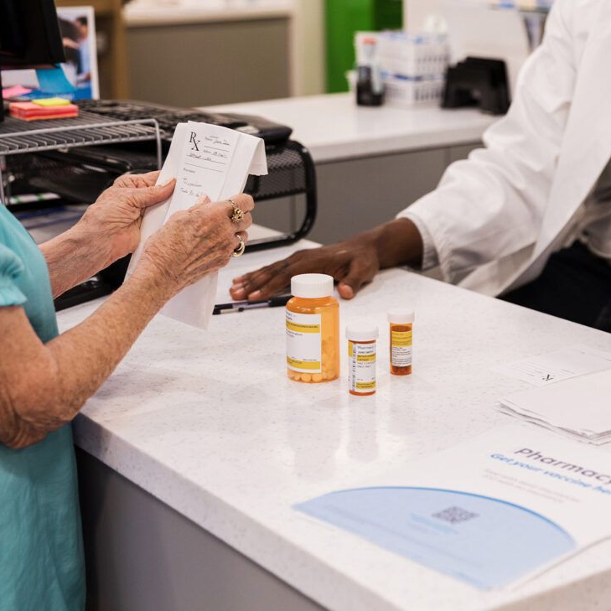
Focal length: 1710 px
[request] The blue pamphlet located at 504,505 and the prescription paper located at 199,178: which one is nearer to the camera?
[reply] Going with the blue pamphlet.
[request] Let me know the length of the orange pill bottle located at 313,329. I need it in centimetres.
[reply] It's about 9.7 cm long.
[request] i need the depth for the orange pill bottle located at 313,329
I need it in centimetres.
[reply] The orange pill bottle located at 313,329 sits about 152.2 cm away.
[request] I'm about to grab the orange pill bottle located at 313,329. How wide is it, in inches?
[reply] roughly 1.8 in
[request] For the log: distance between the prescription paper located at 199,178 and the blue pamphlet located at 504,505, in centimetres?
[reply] Roughly 47.5 cm in a straight line.
